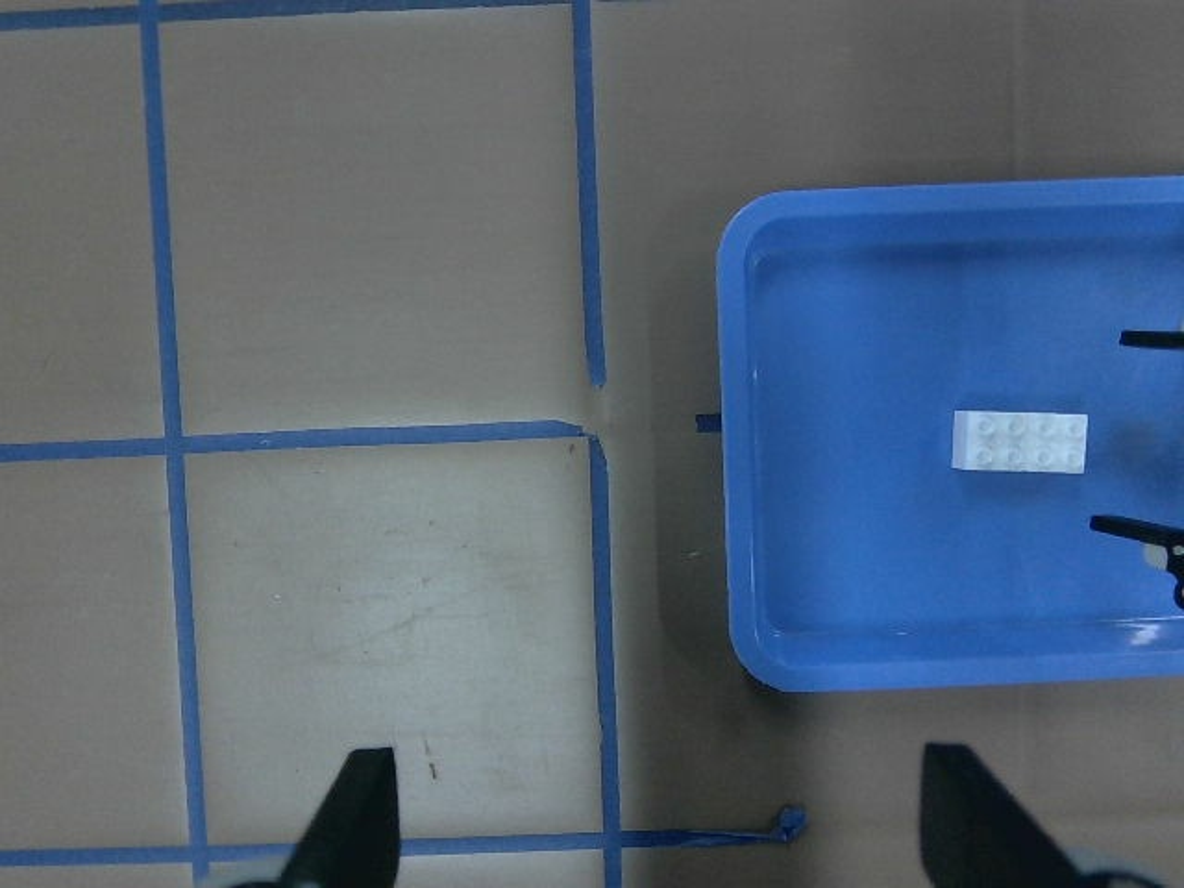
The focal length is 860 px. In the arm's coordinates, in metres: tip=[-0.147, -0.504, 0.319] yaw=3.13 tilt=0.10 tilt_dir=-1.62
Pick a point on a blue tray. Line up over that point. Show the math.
Blue tray: pixel (885, 309)
Going straight down, the gripper lands at: (622, 543)
Offset right in the image ≈ 0.151 m
Offset up in the image ≈ 0.129 m
Image right, in the arm's axes = (cos(yaw), sin(yaw)) = (cos(3.13), sin(3.13)) = (-1.000, 0.012)
Image up, in the arm's axes = (-sin(yaw), cos(yaw)) = (-0.012, -1.000)
Move = offset right * image right + offset up * image up = 0.151 * (-1.000, 0.012) + 0.129 * (-0.012, -1.000) = (-0.153, -0.127) m
Target = tip + move = (-0.147, -0.504) + (-0.153, -0.127) = (-0.300, -0.631) m
Distance to move = sqrt((-0.153)^2 + (-0.127)^2) = 0.199 m
Lined up to begin with (within 0.02 m)? 0.199 >= 0.02, so no
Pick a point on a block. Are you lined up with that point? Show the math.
Block: pixel (992, 439)
Going straight down, the gripper lands at: (622, 543)
Offset right in the image ≈ 0.201 m
Offset up in the image ≈ 0.055 m
Image right, in the arm's axes = (cos(yaw), sin(yaw)) = (cos(3.13), sin(3.13)) = (-1.000, 0.012)
Image up, in the arm's axes = (-sin(yaw), cos(yaw)) = (-0.012, -1.000)
Move = offset right * image right + offset up * image up = 0.201 * (-1.000, 0.012) + 0.055 * (-0.012, -1.000) = (-0.202, -0.053) m
Target = tip + move = (-0.147, -0.504) + (-0.202, -0.053) = (-0.349, -0.557) m
Distance to move = sqrt((-0.202)^2 + (-0.053)^2) = 0.209 m
Lined up (within 0.02 m)? 0.209 >= 0.02, so no
